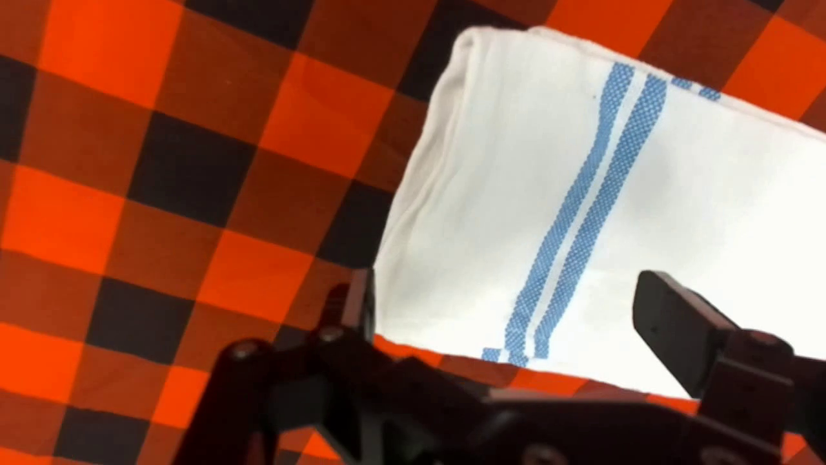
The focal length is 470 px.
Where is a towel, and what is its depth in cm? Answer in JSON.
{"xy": [597, 173], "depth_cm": 20.3}
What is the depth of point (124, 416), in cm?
24.4
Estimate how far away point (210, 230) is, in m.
0.20
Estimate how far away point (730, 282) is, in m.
0.23
